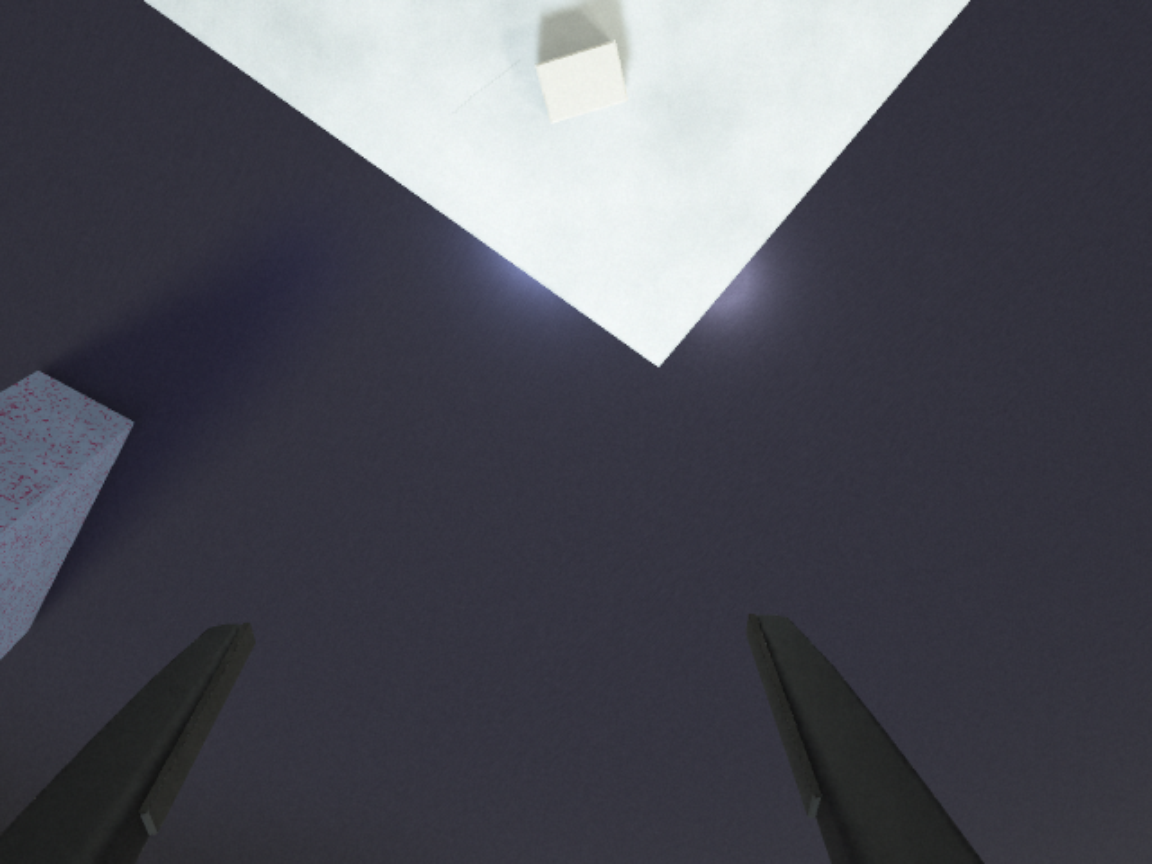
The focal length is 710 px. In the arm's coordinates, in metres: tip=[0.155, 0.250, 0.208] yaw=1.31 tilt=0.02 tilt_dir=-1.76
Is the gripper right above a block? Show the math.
Block: at (582, 81)
Going straight down, the gripper lands at: (545, 256)
Offset right in the picture ≈ 0.018 m
Offset up in the picture ≈ 0.081 m
Picture right, in the arm's axes = (cos(yaw), sin(yaw)) = (cos(1.31), sin(1.31)) = (0.258, 0.966)
Picture up, in the arm's axes = (-sin(yaw), cos(yaw)) = (-0.966, 0.258)
Move = offset right * picture right + offset up * picture up = 0.018 * (0.258, 0.966) + 0.081 * (-0.966, 0.258) = (-0.074, 0.038) m
New position = tip + move = (0.155, 0.250) + (-0.074, 0.038) = (0.081, 0.288) m
Distance to move = sqrt((-0.074)^2 + 0.038^2) = 0.083 m
Lined up (within 0.02 m)? 0.083 >= 0.02, so no
